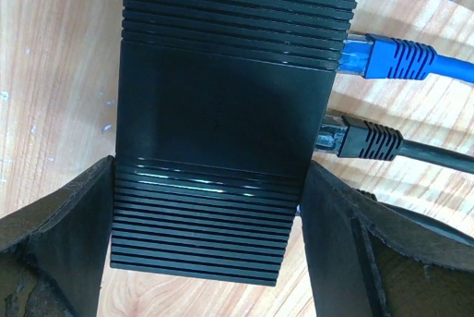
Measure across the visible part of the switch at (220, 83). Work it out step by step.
Real size ≈ 6.3 cm
Endpoints: (119, 78), (331, 90)
Size in the image = √((331 - 119)² + (90 - 78)²) = 212 px
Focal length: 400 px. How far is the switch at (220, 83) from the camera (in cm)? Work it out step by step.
Distance = focal length × real size / size in the image = 400 × 6.3 / 212 = 11.9 cm
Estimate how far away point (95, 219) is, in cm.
11.2
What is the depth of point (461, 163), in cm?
15.6
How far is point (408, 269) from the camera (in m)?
0.066
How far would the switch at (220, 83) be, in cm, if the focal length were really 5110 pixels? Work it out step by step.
Distance = focal length × real size / size in the image = 5110 × 6.3 / 212 = 151.9 cm
